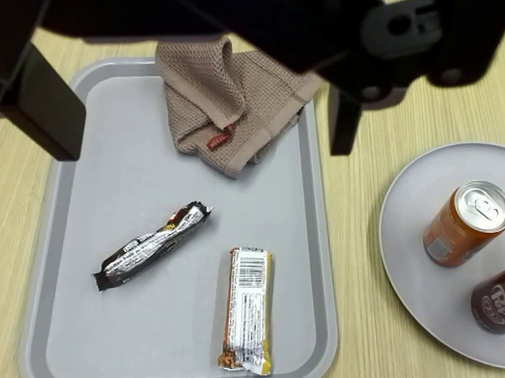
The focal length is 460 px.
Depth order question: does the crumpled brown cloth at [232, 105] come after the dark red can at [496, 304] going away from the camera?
Yep
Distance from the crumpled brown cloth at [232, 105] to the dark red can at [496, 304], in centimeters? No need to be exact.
Approx. 35 centimeters
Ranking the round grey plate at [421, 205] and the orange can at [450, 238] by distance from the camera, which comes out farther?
The round grey plate
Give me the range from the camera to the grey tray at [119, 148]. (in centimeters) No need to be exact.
Approx. 56 centimeters
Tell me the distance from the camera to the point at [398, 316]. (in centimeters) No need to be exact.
Approx. 47 centimeters
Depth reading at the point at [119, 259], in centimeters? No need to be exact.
Approx. 47 centimeters
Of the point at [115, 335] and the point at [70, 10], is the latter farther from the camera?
Nope
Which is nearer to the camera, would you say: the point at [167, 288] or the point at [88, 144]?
The point at [167, 288]
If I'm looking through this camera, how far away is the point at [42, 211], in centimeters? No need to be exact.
Approx. 53 centimeters
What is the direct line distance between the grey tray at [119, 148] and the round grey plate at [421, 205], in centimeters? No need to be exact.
Approx. 37 centimeters
